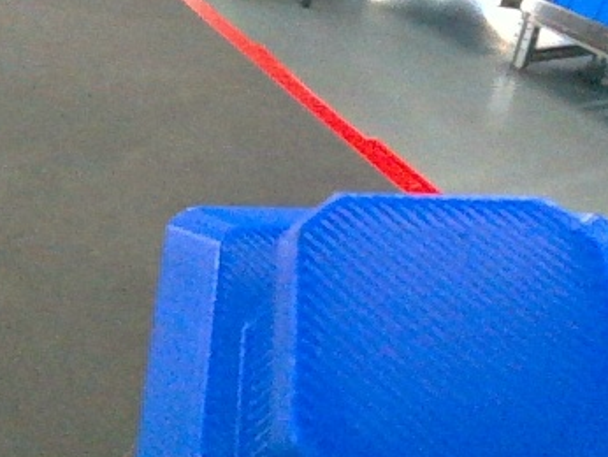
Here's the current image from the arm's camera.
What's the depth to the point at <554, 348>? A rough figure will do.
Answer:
0.06 meters or so.
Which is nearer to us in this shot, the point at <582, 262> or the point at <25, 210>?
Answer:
Pretty sure it's the point at <582, 262>.
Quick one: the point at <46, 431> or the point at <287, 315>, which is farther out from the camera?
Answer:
The point at <46, 431> is further away.
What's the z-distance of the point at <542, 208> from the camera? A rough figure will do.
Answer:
Maybe 0.07 meters.
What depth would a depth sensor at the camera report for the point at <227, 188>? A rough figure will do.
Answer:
It's about 0.63 meters away.
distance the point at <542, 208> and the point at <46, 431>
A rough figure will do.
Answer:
Around 0.37 meters.
